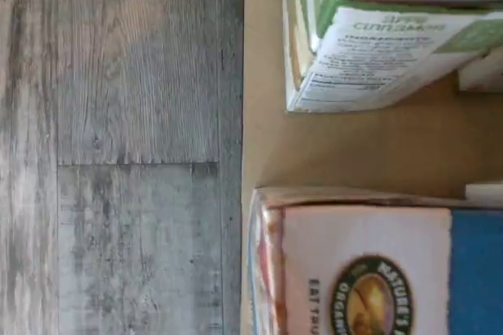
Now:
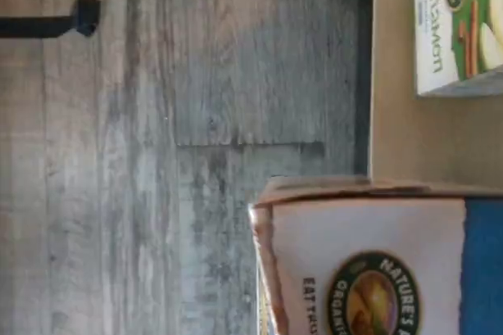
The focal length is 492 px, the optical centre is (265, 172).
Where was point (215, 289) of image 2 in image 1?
[97, 322]
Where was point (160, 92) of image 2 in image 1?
[42, 108]
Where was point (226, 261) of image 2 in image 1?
[109, 292]
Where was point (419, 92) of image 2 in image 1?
[289, 108]
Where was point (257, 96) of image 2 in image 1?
[146, 112]
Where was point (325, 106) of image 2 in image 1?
[218, 123]
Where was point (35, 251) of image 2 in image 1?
out of view
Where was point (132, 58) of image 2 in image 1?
[14, 72]
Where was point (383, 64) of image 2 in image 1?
[253, 75]
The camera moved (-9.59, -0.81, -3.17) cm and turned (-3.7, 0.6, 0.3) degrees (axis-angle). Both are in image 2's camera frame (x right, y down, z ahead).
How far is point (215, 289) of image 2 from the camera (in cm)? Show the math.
In image 1: (97, 322)
Lens distortion: small
With the camera's turn undone = (97, 322) rotated by (3.7, -0.6, -0.3) degrees = (95, 289)
Shift in x = 95 - 215 = -120 px
Pixels from centre = 95 - 265 = -170 px
Depth = (focal length * move right - pixels from centre * move ahead) / shift = (492 * (-9.59) - (-170) * (-3.17)) / (-120) = (-4718.28 - 538.9) / (-120) = -5257.18 / (-120) = 43.8 cm
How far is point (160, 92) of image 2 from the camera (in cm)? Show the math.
In image 1: (42, 108)
Lens distortion: small
With the camera's turn undone = (42, 108) rotated by (3.7, -0.6, -0.3) degrees = (33, 76)
Shift in x = 33 - 160 = -127 px
Pixels from centre = 33 - 265 = -232 px
Depth = (focal length * move right - pixels from centre * move ahead) / shift = (492 * (-9.59) - (-232) * (-3.17)) / (-127) = (-4718.28 - 735.44) / (-127) = -5453.72 / (-127) = 42.9 cm
